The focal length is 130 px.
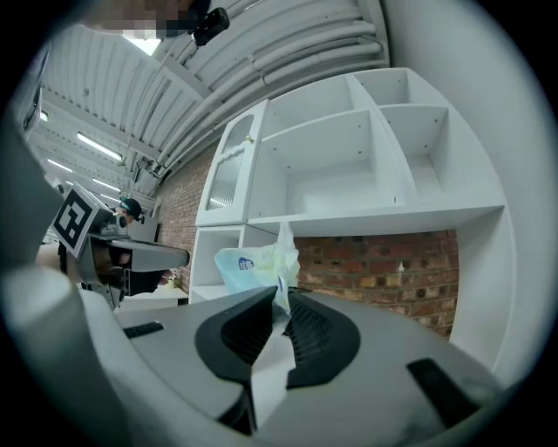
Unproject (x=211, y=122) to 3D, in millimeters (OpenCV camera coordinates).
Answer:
(-790, -1153, 1211)

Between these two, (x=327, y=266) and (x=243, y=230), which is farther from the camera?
(x=327, y=266)

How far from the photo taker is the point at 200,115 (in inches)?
48.24

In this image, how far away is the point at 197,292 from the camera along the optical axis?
415 mm

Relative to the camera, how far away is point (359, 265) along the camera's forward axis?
1.500 feet

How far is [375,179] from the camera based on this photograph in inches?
15.66

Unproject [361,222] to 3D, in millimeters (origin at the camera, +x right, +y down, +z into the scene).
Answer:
(185, 0, 270)

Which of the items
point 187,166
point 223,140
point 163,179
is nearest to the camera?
point 223,140

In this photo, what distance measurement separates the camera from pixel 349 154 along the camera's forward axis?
18.05 inches

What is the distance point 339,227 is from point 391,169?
19.7cm

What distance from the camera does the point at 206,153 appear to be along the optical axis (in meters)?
1.548

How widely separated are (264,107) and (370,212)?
628mm

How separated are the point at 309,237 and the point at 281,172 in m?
0.325

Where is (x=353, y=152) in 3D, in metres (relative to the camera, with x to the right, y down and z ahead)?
(0.289, -0.273, 0.440)

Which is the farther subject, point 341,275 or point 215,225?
point 341,275

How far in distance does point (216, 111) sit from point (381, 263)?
183.6 cm

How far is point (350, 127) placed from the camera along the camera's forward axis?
34.1 cm

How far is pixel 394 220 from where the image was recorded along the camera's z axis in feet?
0.771

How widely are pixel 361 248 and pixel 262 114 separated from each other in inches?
27.48

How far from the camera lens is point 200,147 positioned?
1654mm

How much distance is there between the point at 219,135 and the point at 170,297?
1.898 m

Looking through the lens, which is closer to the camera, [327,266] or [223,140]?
[327,266]

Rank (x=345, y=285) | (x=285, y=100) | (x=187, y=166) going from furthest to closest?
(x=187, y=166) → (x=285, y=100) → (x=345, y=285)
